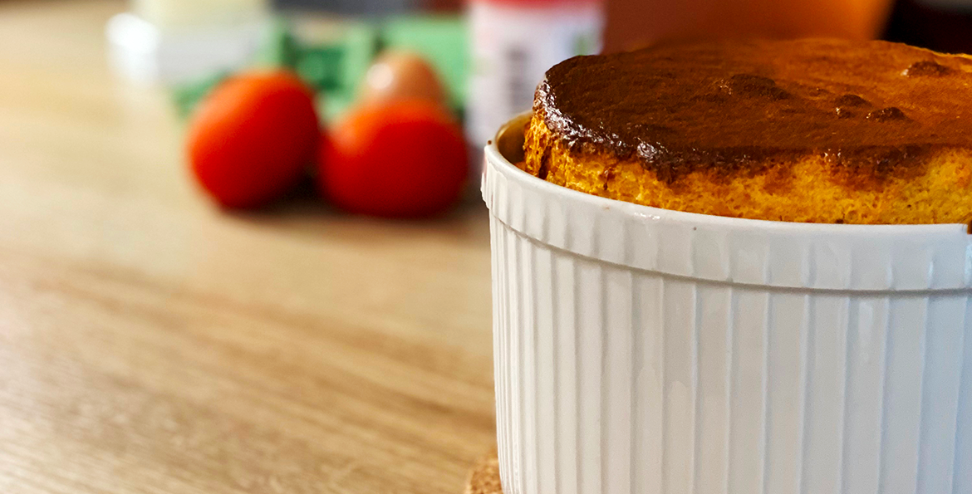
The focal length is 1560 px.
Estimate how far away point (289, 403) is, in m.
0.600
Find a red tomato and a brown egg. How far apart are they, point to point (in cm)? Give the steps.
Red tomato: pixel (395, 160), depth ≈ 76.0 cm
Brown egg: pixel (401, 80), depth ≈ 81.6 cm
Offset in the image plane ≈ 4.5 cm
Depth offset = 81.6 - 76.0 = 5.6 cm
Total distance = √(offset in the image plane² + depth offset²) = √(4.5² + 5.6²) = 7.2 cm
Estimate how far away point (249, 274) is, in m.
0.713
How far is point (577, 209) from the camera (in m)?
0.454
